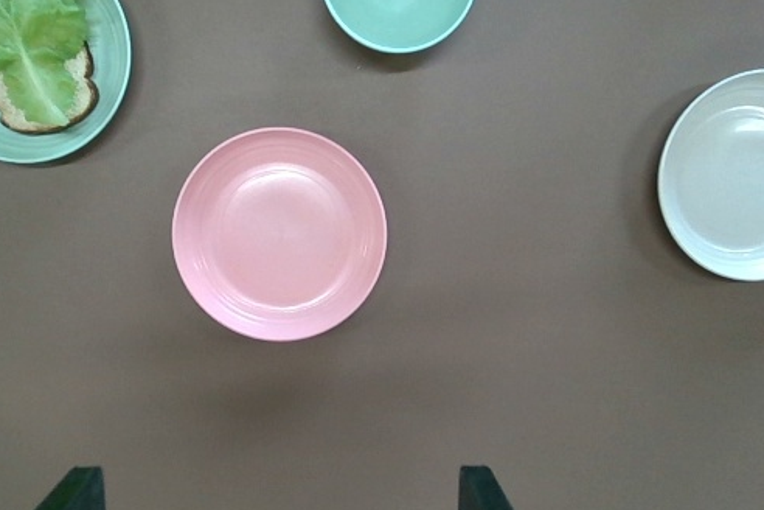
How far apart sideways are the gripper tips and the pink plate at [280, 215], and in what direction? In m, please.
Left 0.030 meters
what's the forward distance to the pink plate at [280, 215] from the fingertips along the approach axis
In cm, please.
Approx. 41.9 centimeters
